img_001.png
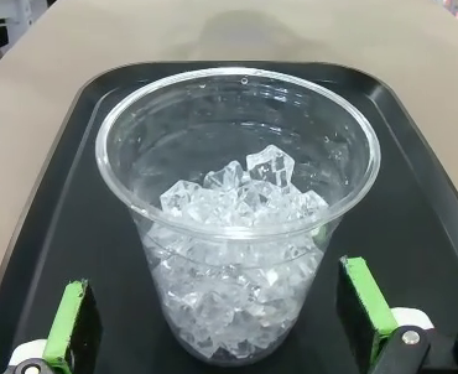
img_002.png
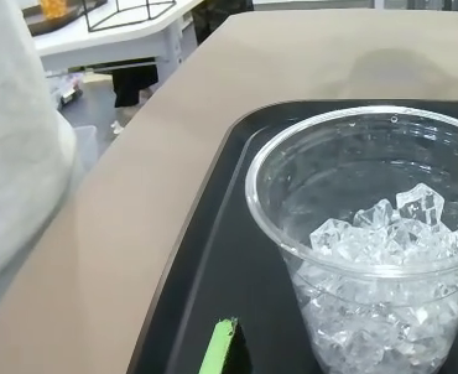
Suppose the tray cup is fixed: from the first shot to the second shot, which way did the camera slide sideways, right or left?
Left.

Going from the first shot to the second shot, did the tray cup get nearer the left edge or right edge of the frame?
Right edge.

